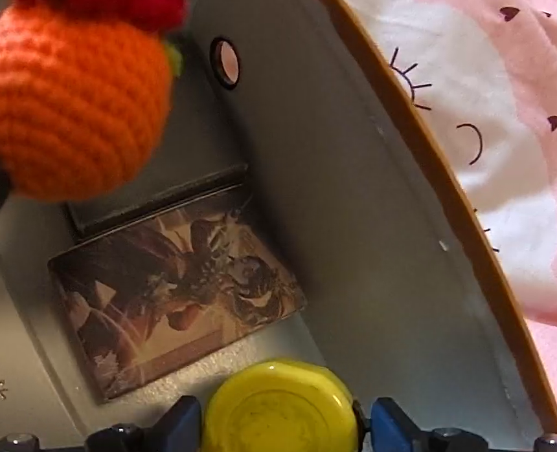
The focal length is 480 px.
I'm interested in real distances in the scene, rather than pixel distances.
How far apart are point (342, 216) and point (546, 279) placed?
156mm

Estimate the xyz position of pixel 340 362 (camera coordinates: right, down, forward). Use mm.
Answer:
(24, 53, 180)

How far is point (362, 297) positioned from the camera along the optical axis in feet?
0.52

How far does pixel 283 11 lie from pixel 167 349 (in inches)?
4.69

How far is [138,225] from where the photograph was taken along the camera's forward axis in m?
0.17

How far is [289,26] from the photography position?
0.14 m

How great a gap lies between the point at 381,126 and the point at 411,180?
17 mm

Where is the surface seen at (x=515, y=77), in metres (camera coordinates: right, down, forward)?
(0.140, -0.094, 0.254)

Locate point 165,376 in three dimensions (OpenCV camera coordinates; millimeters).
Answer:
(-43, 56, 170)

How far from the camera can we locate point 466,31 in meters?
0.25

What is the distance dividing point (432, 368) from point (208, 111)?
127 millimetres

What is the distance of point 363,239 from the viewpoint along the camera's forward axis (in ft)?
0.49

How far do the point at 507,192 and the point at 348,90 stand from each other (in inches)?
6.23

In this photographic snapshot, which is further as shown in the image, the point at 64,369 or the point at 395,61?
the point at 395,61

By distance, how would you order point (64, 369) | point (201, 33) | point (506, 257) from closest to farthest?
point (64, 369)
point (201, 33)
point (506, 257)

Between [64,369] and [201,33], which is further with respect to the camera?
[201,33]

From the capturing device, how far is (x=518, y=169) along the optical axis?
25.0 centimetres

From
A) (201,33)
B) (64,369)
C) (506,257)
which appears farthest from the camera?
(506,257)

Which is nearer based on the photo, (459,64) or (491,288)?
(491,288)

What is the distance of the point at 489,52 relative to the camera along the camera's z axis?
0.25 metres

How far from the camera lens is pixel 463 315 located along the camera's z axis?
4.83 inches

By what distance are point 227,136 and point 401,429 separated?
0.13m

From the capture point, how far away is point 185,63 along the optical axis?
7.53 inches
